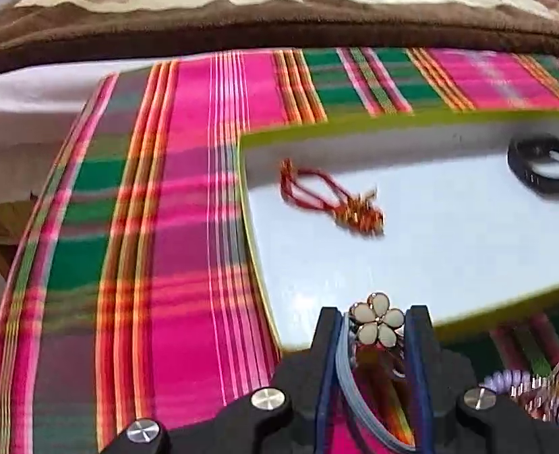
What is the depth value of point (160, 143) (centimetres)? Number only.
30.4

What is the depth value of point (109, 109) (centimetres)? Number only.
34.0

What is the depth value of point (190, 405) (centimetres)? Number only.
17.0

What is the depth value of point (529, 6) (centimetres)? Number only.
83.6

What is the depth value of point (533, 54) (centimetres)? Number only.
52.6

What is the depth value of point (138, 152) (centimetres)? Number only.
29.6

